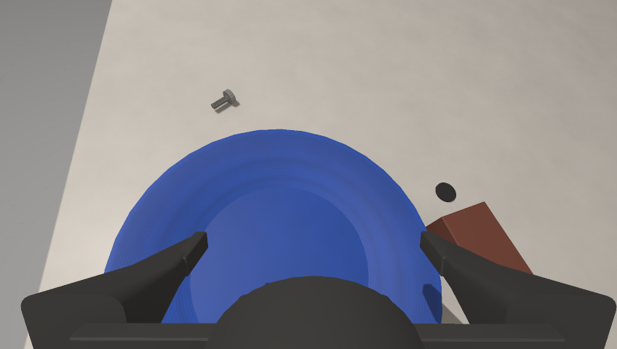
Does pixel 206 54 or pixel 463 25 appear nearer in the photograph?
pixel 206 54

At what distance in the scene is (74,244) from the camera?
0.211 meters

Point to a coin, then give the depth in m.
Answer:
(445, 192), 0.273 m

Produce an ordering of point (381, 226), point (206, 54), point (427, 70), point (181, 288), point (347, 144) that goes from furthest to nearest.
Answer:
1. point (427, 70)
2. point (206, 54)
3. point (347, 144)
4. point (381, 226)
5. point (181, 288)

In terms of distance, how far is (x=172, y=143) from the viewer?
0.262 metres

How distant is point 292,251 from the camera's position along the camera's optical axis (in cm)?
22.6

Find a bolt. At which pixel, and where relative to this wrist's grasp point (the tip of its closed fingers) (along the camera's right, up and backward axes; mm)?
(225, 99), offset (-85, 107, -142)

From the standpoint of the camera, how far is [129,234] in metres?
0.201

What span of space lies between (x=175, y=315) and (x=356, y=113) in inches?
9.65

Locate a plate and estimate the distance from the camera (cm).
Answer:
(281,224), 23.5 cm

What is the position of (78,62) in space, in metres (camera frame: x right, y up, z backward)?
(-1.173, 0.571, -1.455)

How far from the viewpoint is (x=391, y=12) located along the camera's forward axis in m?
0.407

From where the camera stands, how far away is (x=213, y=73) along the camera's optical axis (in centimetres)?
30.8

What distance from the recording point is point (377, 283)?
0.723 ft

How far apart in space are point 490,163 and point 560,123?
13.2 cm

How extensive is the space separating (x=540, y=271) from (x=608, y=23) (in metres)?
0.505

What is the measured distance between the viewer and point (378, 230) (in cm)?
23.8

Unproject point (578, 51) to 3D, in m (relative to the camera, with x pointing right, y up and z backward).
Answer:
(0.402, 0.184, -0.424)

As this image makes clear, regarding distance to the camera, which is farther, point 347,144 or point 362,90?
point 362,90

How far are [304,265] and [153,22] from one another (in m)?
0.325
